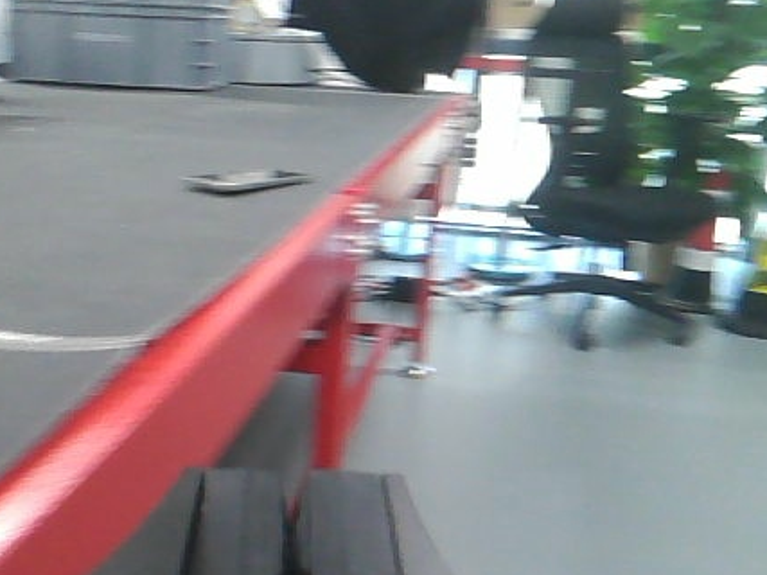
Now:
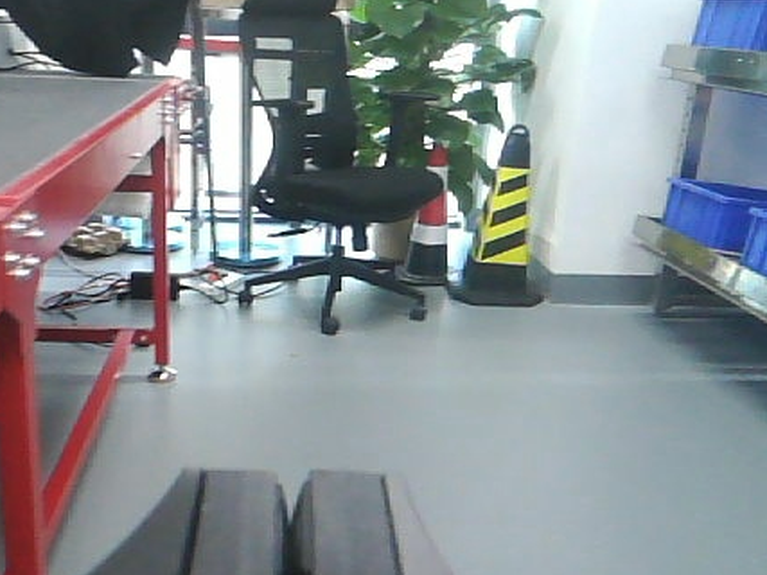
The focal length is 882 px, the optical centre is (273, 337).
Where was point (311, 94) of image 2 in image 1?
[587, 112]
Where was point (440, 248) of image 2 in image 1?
[705, 275]
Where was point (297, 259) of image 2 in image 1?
[553, 275]
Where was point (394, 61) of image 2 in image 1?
[684, 82]
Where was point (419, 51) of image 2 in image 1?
[705, 72]
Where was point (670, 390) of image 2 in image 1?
out of view
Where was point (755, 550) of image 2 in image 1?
out of view
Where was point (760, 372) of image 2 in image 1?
out of view
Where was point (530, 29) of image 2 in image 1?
out of view
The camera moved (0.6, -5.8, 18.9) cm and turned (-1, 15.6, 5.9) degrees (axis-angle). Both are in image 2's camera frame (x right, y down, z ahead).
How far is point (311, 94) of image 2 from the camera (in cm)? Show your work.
Match in image 1: (587, 112)
Lens distortion: small
Without the rotation = (587, 112) rotated by (1, -15.6, -5.9) degrees = (312, 90)
Disparity in y = 90 − 94 = -4 px, too small to triangulate
Estimated depth ≈ 315.3 cm
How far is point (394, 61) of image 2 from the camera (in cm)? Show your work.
Match in image 1: (684, 82)
Lens distortion: small
Without the rotation = (684, 82) rotated by (1, -15.6, -5.9) degrees = (394, 60)
Disparity in y = 60 − 61 = -1 px, too small to triangulate
Estimated depth ≈ 340.2 cm
